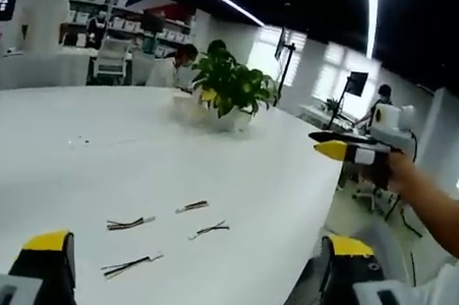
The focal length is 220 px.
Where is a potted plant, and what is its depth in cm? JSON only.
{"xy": [230, 88], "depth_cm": 82.5}
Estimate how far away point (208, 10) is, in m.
6.352
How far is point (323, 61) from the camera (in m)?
4.632
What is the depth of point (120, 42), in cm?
264.9
